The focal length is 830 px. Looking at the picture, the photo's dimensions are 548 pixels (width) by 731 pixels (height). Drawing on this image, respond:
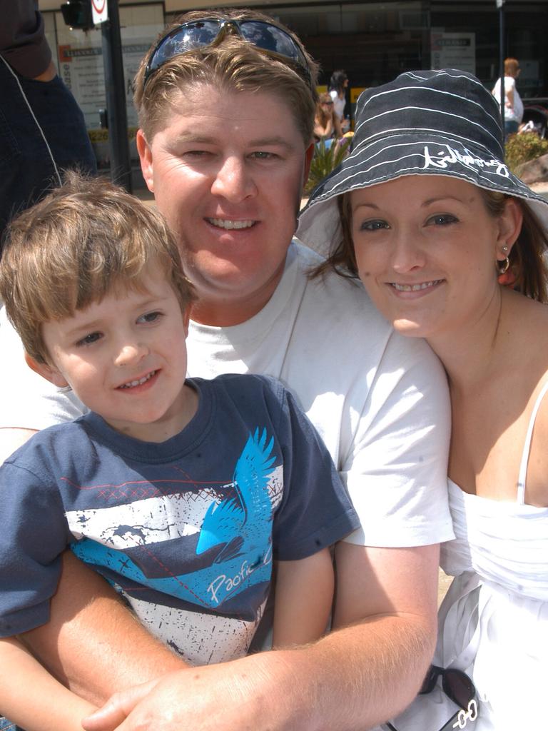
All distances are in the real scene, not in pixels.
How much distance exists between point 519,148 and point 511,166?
4.44ft

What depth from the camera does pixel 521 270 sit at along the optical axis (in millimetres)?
2361

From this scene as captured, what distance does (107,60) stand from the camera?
7.43m

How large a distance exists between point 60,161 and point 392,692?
215 cm

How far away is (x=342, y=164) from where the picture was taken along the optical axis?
2.20 metres

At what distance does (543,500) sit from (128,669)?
1.02 metres

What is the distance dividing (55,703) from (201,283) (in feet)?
3.77

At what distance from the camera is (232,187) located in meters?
2.23

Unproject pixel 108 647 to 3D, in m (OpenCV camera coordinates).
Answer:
(-0.35, 0.59, 1.73)

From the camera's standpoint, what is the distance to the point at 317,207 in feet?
7.51

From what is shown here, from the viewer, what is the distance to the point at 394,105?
213 cm

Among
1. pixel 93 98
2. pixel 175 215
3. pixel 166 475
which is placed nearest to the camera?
pixel 166 475

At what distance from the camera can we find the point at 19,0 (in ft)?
8.91

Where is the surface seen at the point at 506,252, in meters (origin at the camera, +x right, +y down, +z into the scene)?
(0.62, -0.30, 2.21)

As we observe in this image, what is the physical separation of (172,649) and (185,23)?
1697mm

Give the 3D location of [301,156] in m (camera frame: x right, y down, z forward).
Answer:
(0.08, -0.60, 2.39)

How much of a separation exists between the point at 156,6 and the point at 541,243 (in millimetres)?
18601

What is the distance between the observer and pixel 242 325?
2244mm

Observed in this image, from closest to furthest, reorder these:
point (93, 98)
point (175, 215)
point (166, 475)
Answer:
point (166, 475), point (175, 215), point (93, 98)

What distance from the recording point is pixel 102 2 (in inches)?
274

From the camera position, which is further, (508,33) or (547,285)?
(508,33)

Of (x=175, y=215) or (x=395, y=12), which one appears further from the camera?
(x=395, y=12)

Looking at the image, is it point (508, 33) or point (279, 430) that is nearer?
point (279, 430)
